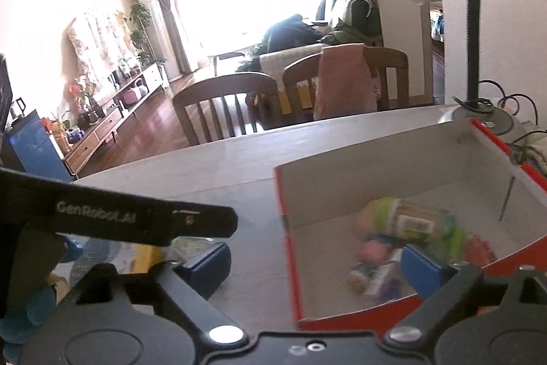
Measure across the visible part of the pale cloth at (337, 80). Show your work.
True size ≈ 19.1 cm
Endpoints: (317, 84), (370, 76)
Apparent size = √((370 - 317)² + (84 - 76)²) = 54 px
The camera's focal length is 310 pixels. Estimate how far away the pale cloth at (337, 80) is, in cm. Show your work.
Distance = focal length × true size / apparent size = 310 × 19.1 / 54 = 109.6 cm
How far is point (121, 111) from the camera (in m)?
3.011
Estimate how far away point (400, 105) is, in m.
1.073
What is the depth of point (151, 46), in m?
3.861
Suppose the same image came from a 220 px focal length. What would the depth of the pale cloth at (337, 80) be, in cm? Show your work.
Distance = focal length × true size / apparent size = 220 × 19.1 / 54 = 77.8 cm
